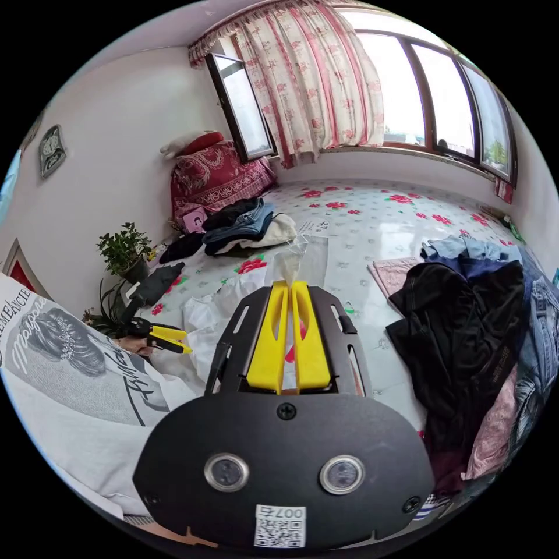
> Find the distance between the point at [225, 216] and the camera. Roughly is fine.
It's 71 cm away.
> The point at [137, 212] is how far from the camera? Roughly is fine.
The depth is 111 cm.
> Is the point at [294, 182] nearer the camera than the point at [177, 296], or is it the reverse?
The nearer one is the point at [177, 296].
